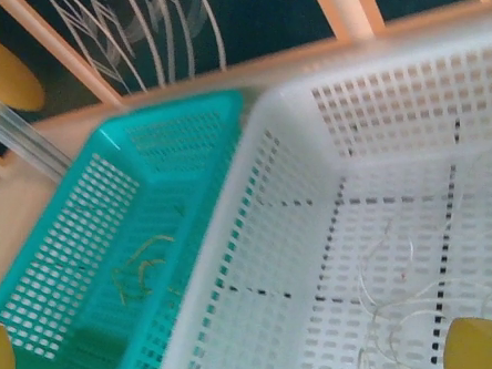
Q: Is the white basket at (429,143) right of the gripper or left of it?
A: Right
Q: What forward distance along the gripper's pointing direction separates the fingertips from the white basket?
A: 29.2 centimeters
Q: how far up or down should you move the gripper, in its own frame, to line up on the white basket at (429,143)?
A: Down by 6.7 centimeters
